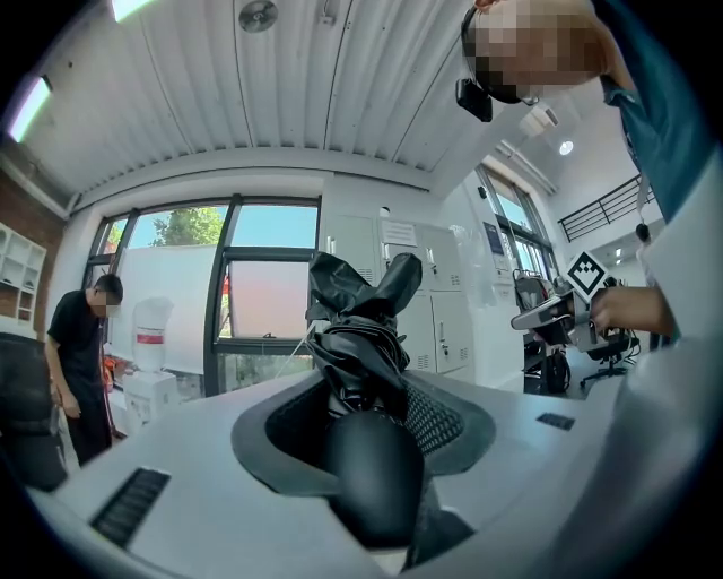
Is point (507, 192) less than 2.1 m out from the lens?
no
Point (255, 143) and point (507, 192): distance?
5.49 m
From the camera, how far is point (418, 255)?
1.01 m
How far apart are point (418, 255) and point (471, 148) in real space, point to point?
1.35 m
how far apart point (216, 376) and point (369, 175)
2.55 m
